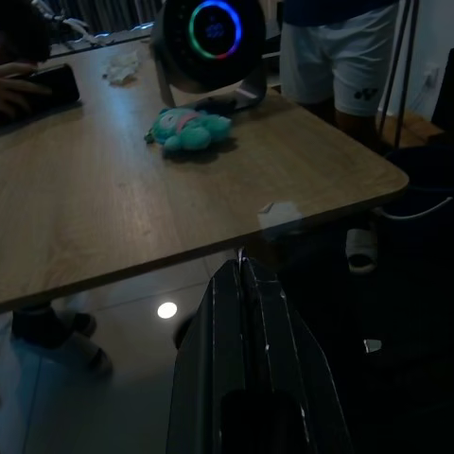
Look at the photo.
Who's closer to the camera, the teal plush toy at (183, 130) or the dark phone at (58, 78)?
the teal plush toy

